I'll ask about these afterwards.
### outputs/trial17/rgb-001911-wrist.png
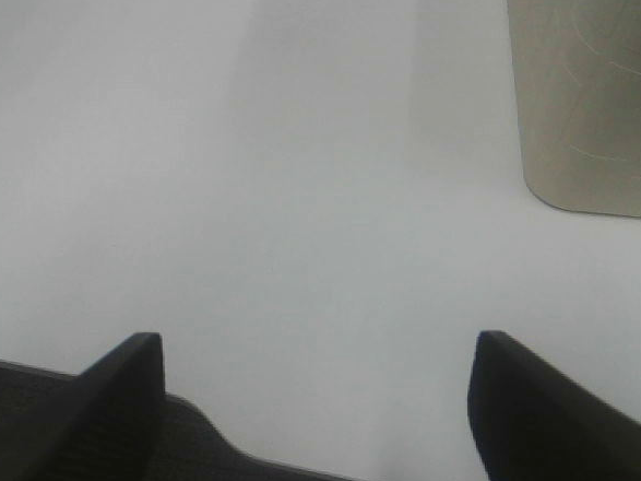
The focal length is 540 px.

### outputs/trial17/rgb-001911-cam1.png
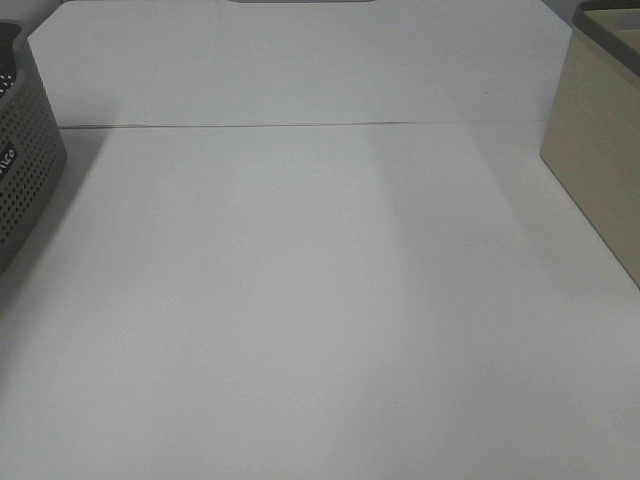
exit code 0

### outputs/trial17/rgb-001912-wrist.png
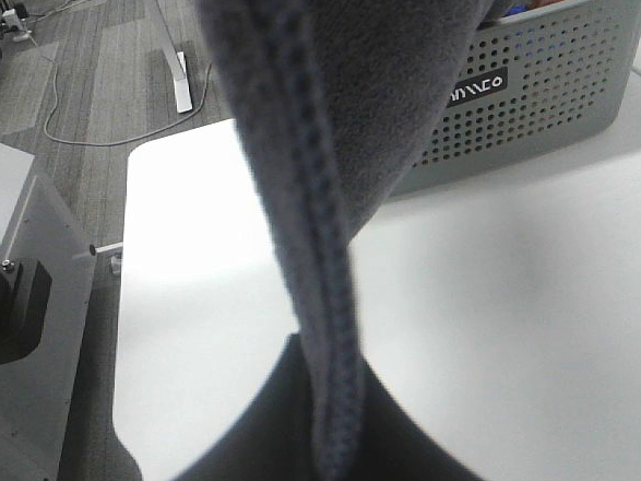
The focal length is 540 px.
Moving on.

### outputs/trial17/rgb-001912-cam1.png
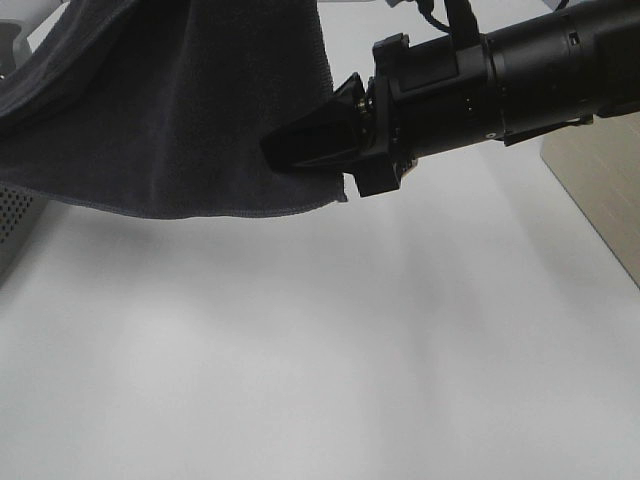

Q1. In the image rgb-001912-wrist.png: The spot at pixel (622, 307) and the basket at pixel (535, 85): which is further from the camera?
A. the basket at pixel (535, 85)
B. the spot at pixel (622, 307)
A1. A

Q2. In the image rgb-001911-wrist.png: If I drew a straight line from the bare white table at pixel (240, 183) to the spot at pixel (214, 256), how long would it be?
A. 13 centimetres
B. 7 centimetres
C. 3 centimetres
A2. B

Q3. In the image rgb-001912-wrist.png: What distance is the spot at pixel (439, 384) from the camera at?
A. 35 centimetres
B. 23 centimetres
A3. A

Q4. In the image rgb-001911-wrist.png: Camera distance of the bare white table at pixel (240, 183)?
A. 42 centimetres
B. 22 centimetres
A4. A

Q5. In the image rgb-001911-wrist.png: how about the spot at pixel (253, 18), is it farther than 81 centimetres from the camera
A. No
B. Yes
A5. A

